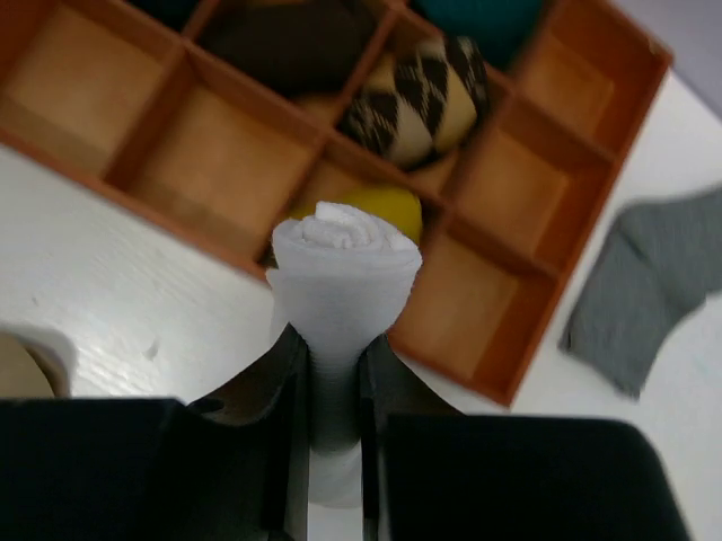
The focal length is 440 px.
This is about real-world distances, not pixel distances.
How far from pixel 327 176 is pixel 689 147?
29.9cm

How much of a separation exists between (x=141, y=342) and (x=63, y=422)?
9.99 inches

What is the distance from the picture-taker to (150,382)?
263mm

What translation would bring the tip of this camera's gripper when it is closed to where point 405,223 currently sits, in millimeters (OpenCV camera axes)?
(32, -46, 104)

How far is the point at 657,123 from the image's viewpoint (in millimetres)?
345

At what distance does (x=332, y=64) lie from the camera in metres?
0.243

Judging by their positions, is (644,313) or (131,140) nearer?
(131,140)

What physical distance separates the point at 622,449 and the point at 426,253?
0.228 metres

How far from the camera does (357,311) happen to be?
114 mm

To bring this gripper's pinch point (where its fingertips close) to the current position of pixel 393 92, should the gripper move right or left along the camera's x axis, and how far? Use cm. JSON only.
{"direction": "right", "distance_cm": 2.4}

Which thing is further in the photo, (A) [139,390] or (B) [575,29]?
(B) [575,29]

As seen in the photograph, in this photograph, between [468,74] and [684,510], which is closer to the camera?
[468,74]

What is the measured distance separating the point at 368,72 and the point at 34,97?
7.43 inches

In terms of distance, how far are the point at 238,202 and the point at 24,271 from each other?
4.96 inches

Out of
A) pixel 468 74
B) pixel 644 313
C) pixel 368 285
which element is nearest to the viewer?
pixel 368 285

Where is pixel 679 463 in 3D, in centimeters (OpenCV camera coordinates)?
(25.7, 15.3, 35.0)

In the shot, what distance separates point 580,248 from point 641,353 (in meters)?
0.123

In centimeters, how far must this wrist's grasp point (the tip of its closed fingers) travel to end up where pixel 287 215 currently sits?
12.1

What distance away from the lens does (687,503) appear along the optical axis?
0.351 meters

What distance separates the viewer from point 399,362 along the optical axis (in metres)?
0.102

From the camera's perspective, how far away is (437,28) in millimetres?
252

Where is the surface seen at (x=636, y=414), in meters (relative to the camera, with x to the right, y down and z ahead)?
(0.216, 0.110, 0.341)

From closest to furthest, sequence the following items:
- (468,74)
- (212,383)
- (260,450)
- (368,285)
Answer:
(260,450) → (368,285) → (468,74) → (212,383)

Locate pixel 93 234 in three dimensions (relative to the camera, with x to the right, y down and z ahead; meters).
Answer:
(-0.156, -0.022, 0.256)

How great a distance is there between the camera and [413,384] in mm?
89

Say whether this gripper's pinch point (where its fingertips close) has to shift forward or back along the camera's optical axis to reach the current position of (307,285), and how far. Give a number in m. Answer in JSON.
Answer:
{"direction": "back", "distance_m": 0.036}

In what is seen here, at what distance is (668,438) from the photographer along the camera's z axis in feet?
1.139
